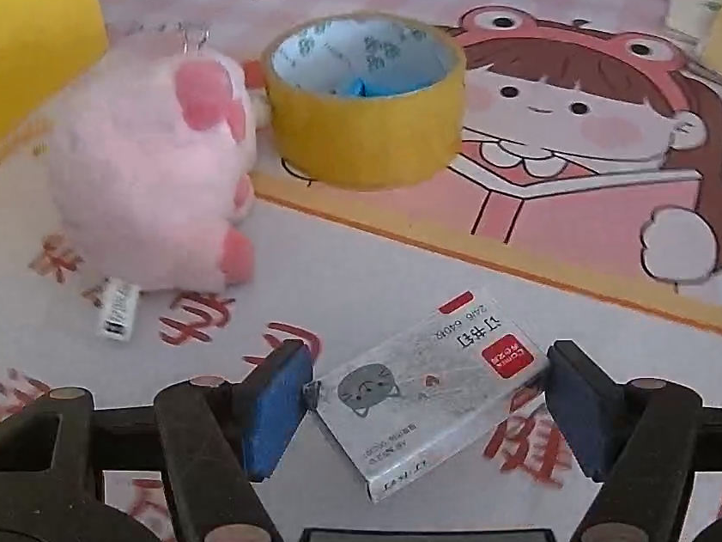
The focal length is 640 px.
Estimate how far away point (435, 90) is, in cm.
24.8
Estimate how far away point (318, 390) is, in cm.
12.9
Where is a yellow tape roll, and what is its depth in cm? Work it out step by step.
Location: (341, 140)
Edges: (271, 114), (463, 88)
Apparent span = √((463 - 271)² + (114 - 88)²) = 194 px
Actual span ≈ 8.0 cm
Depth = focal length × actual span / apparent span = 640 × 8.0 / 194 = 26.4 cm
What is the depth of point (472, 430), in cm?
12.4
